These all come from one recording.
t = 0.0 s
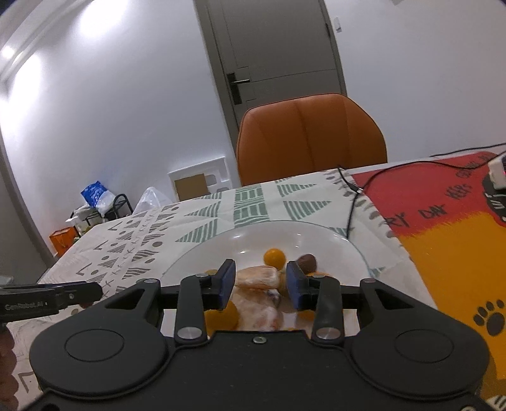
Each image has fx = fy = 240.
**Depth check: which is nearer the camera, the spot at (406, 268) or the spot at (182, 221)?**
The spot at (406, 268)

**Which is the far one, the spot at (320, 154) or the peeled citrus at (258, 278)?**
The spot at (320, 154)

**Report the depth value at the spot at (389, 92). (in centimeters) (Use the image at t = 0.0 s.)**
93.5 cm

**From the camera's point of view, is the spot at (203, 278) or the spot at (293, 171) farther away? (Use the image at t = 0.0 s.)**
The spot at (293, 171)

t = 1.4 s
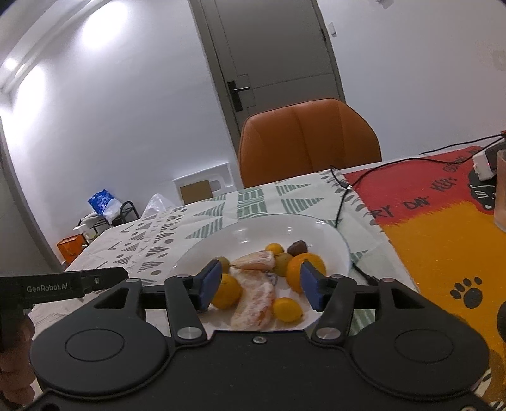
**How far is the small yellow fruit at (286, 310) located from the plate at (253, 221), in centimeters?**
15.4 cm

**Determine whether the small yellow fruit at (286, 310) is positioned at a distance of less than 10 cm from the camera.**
No

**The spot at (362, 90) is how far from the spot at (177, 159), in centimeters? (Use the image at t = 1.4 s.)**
139.9 cm

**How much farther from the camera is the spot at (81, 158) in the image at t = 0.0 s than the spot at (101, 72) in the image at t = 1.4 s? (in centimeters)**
24.6 cm

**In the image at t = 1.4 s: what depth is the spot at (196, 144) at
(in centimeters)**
166.7 cm

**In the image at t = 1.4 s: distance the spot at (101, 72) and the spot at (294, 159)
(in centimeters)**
179.8 cm

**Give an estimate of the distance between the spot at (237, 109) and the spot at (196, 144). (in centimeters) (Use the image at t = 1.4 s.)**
40.4 cm

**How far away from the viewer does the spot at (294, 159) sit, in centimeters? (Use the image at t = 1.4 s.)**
76.6 cm

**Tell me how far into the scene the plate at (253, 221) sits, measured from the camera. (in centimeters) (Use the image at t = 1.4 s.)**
32.6 cm

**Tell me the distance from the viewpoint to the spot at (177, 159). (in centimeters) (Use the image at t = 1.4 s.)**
171.2 cm

